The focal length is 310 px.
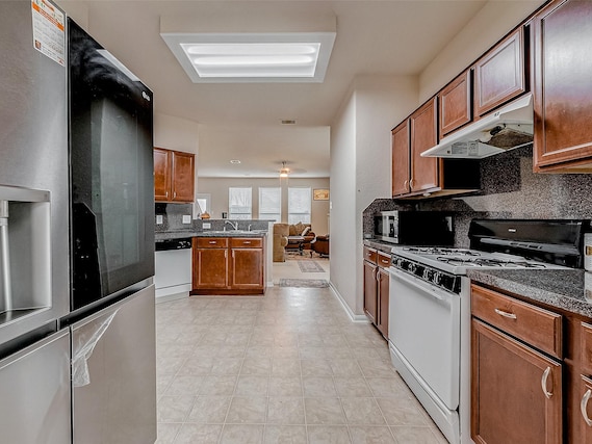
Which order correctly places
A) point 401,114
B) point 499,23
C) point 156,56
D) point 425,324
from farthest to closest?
point 401,114 → point 156,56 → point 499,23 → point 425,324

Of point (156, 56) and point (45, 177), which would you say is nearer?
point (45, 177)

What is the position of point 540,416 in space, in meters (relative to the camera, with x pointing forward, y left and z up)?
(1.08, -0.83, -0.66)

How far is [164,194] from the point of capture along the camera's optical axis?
4191mm

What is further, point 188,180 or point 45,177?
point 188,180

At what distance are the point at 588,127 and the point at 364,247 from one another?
212 centimetres

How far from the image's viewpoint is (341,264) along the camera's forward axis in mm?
3911

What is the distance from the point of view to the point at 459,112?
6.85 feet

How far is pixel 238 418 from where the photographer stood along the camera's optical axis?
5.64 ft

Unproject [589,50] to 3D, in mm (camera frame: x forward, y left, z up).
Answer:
(1210, -1104, 648)

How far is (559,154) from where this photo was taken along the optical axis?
4.40ft

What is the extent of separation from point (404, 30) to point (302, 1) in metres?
0.91

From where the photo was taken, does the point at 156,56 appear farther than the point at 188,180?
No

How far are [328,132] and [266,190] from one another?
5.86 meters

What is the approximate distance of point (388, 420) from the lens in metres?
1.74

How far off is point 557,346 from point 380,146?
2561 millimetres

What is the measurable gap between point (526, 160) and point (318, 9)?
5.64ft

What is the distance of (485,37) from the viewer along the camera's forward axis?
2.26 metres

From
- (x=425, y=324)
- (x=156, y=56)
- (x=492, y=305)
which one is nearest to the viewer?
(x=492, y=305)

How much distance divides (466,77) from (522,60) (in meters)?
0.49

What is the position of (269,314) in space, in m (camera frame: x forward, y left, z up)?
(3.55, 0.31, -1.08)

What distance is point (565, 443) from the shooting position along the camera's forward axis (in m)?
1.01

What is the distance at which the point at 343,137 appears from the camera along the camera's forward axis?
3.86 meters
